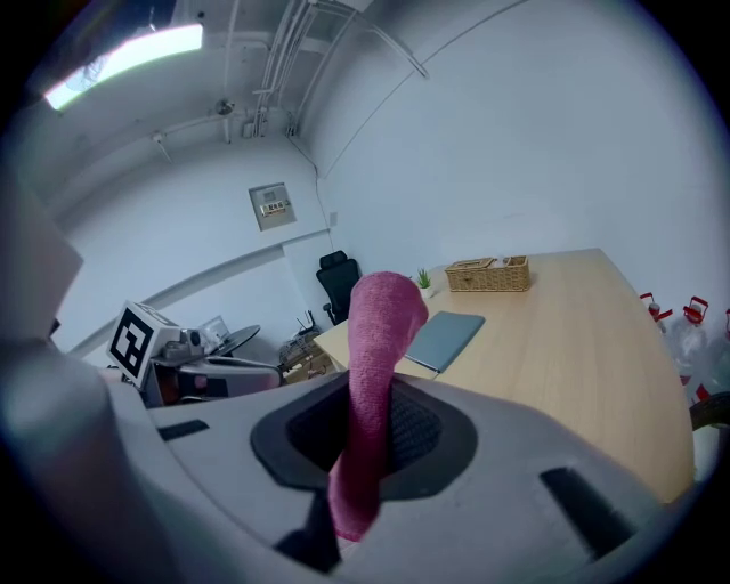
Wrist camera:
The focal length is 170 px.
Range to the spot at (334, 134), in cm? 155.3 centimetres.
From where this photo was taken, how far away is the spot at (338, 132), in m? 1.508 metres.
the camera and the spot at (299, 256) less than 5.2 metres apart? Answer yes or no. Yes.
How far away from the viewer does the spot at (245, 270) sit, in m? 1.824 metres.
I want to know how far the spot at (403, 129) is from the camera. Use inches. 39.2 inches.
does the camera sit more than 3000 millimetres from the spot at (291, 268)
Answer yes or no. No.
